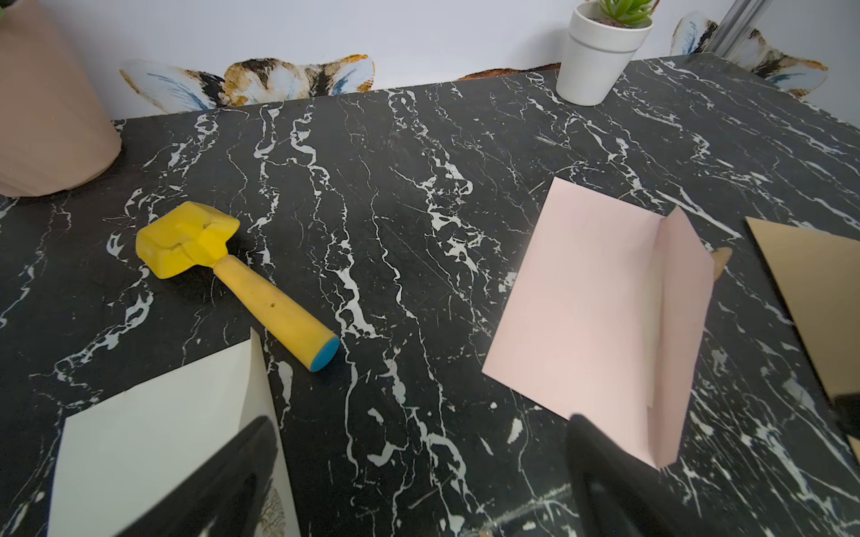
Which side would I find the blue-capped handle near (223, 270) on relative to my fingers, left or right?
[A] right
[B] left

B

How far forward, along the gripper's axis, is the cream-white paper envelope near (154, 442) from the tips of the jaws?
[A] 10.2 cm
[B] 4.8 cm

B

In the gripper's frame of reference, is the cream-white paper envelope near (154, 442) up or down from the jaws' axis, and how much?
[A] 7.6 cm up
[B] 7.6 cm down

B

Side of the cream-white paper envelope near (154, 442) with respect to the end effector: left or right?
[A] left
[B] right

A

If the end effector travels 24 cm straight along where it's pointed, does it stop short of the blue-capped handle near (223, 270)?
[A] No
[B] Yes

A

